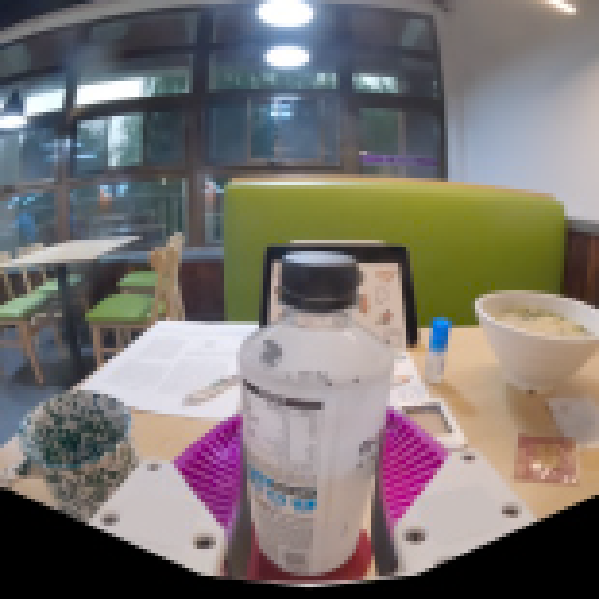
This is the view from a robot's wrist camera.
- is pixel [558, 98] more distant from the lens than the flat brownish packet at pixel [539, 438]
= Yes.
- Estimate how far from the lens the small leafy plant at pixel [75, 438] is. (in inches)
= 7.4
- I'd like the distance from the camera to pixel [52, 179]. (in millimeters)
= 2421
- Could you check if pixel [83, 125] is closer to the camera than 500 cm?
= Yes.
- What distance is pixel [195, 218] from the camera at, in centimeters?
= 276.8
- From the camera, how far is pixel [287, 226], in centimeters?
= 108.4
